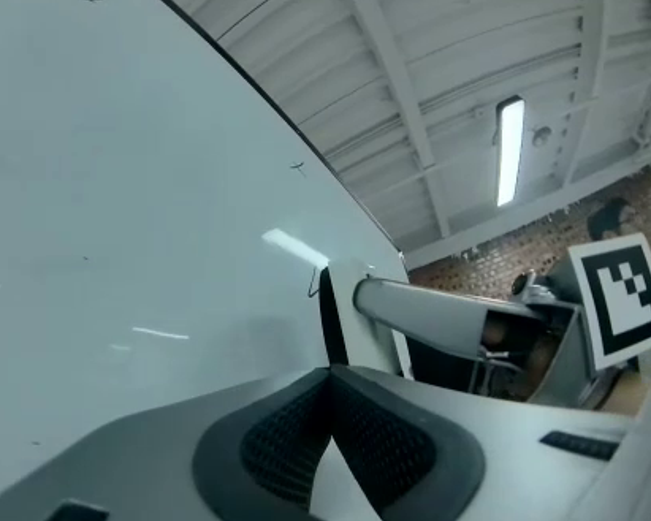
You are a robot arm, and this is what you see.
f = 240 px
Which is closer to where the photo was taken from, pixel (x=479, y=220) or pixel (x=322, y=56)?
pixel (x=322, y=56)
In terms of distance to the camera, which is greater: pixel (x=499, y=78) or pixel (x=146, y=159)?
pixel (x=499, y=78)
What's the distance to pixel (x=458, y=193) from the camera position? In m, please. No need to be exact. Just the number.
2.3
In this picture, how far from the camera is pixel (x=534, y=262)? In m, please. No need to be exact. Just the number.
2.2
Estimate depth: pixel (x=537, y=372). In m, please. No need to be exact. Just the number.
0.1
